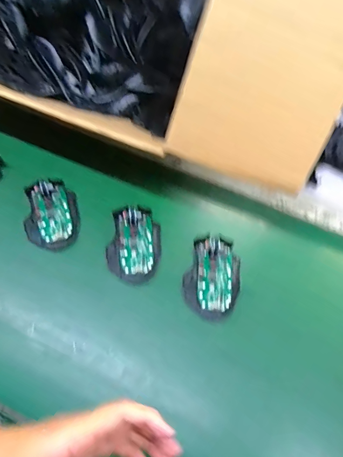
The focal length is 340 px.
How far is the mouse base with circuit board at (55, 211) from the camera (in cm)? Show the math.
Edge pixels: (51, 179), (51, 251)
Physical span ≈ 10.3 cm
Apparent span = 251 - 179 = 72 px
Distance = focal length * physical span / apparent span = 340 * 10.3 / 72 = 48.6 cm
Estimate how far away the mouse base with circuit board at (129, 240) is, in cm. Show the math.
Edge pixels: (133, 206), (133, 285)
Physical span ≈ 11.0 cm
Apparent span = 285 - 206 = 79 px
Distance = focal length * physical span / apparent span = 340 * 11.0 / 79 = 47.3 cm
